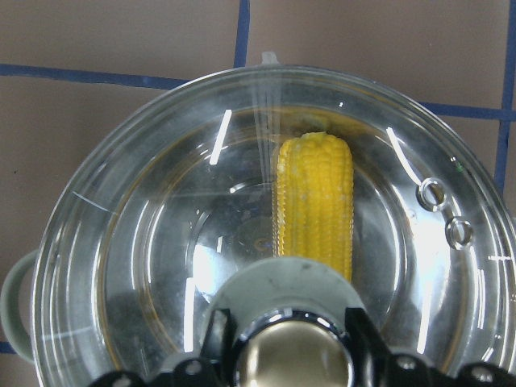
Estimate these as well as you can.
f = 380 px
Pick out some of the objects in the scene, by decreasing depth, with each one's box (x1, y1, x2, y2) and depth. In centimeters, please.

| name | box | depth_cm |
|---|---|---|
| metal cooking pot | [31, 65, 516, 386] | 24.4 |
| yellow corn cob | [273, 132, 353, 281] | 23.0 |

